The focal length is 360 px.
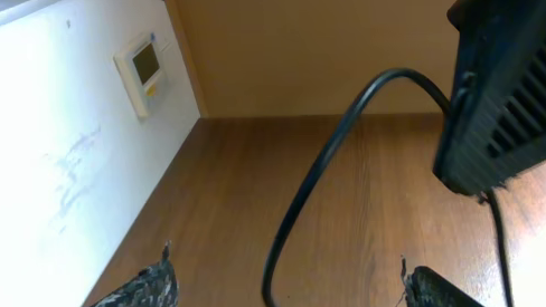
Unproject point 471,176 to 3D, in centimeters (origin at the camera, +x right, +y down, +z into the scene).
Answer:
(6.7, 0.8, 11.8)

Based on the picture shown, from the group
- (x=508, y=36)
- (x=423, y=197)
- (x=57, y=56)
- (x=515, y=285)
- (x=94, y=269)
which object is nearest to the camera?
(x=508, y=36)

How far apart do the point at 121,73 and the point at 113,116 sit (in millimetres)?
77

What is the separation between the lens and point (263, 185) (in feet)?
2.31

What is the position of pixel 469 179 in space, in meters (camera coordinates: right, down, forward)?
(0.066, 0.009, 0.118)

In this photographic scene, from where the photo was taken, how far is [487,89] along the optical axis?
111 mm

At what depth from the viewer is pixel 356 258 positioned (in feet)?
1.75

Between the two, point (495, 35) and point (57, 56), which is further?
point (57, 56)

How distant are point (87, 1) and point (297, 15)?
380 millimetres

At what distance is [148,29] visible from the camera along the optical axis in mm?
720

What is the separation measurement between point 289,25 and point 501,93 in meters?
0.70

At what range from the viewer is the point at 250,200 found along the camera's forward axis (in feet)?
2.21

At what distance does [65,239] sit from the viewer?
52.1 centimetres

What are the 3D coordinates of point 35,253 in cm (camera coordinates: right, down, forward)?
(-29.7, 12.6, 47.4)

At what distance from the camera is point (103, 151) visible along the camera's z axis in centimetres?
59.8

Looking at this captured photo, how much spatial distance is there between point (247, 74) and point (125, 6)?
0.962 feet

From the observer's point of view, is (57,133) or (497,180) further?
(57,133)

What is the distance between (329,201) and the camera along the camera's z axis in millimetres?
640

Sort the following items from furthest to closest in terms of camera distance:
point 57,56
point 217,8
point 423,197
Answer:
point 217,8, point 423,197, point 57,56

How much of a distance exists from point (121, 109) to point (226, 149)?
24.7cm

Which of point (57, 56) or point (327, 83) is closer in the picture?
point (57, 56)

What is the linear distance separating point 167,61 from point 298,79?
28.7 centimetres

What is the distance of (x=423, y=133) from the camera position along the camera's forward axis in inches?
29.88
